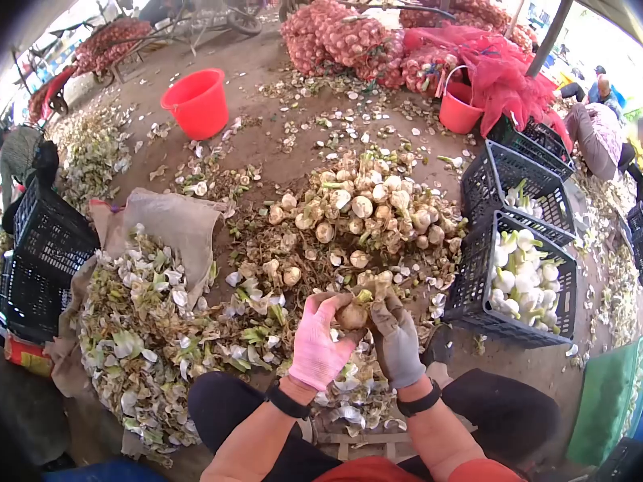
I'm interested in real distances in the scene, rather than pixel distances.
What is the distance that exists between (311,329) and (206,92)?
0.958 metres

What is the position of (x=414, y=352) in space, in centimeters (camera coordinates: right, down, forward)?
(12.3, 14.9, 28.9)

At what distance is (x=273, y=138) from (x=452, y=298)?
0.933 meters

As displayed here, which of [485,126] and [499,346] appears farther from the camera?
[485,126]

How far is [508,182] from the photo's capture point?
80.4cm

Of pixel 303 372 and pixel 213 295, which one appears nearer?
pixel 303 372

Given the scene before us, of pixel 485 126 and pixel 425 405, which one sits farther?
pixel 485 126

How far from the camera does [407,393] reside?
284 millimetres

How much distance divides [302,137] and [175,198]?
572 millimetres

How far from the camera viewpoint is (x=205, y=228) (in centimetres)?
70.0

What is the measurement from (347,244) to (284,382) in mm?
525

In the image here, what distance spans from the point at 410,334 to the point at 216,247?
68.6cm

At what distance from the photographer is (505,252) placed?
1.730ft

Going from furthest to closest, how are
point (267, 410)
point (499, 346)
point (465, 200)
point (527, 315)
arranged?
1. point (465, 200)
2. point (499, 346)
3. point (527, 315)
4. point (267, 410)

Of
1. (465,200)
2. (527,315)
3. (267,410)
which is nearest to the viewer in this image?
(267,410)

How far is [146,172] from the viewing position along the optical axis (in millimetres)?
954

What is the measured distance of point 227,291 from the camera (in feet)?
2.424

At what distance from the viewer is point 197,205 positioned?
0.766m

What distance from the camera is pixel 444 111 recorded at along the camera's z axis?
97.6 cm

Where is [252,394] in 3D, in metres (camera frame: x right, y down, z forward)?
(-0.106, 0.232, 0.310)

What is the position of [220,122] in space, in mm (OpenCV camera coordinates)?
(-472, -547, 983)

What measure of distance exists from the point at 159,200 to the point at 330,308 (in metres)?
0.841

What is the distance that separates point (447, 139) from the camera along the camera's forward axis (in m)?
0.993
